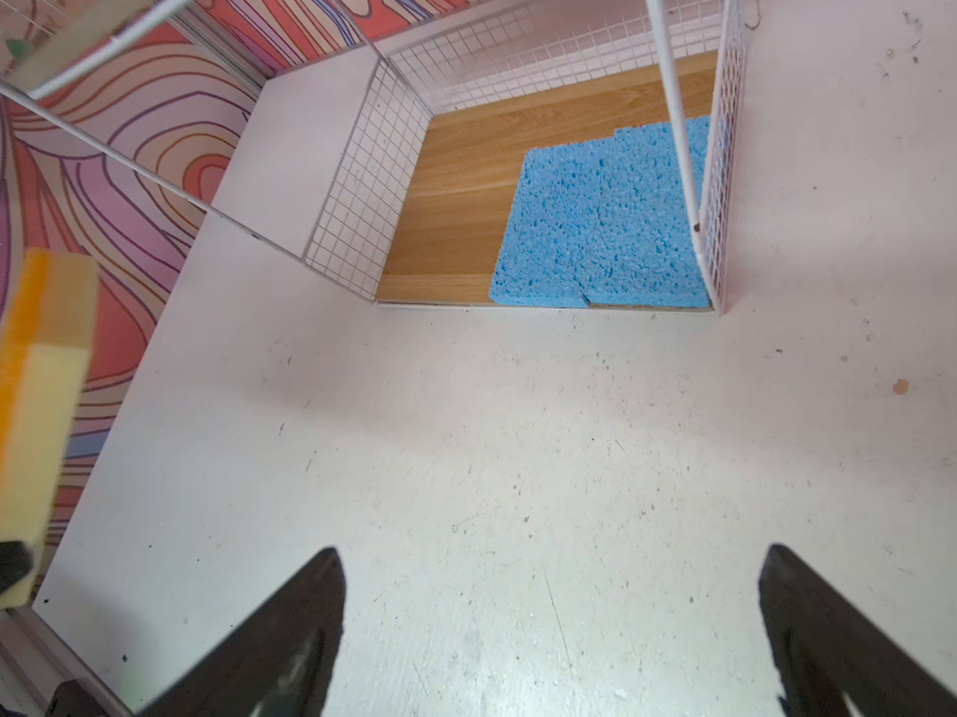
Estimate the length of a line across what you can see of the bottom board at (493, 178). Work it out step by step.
True span ≈ 24.9 cm
Opposite edges: (380, 300), (584, 82)
Span in pixels = sqrt((584 - 380)^2 + (300 - 82)^2) = 299 px
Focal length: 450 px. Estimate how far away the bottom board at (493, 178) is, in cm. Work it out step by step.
Distance from the camera = focal length * true span / span in pixels = 450 * 24.9 / 299 = 37.5 cm
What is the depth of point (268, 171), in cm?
60.9
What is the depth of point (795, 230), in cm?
27.3
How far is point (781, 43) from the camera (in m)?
0.323
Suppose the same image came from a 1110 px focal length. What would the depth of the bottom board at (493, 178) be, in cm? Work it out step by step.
Distance from the camera = focal length * true span / span in pixels = 1110 * 24.9 / 299 = 92.4 cm
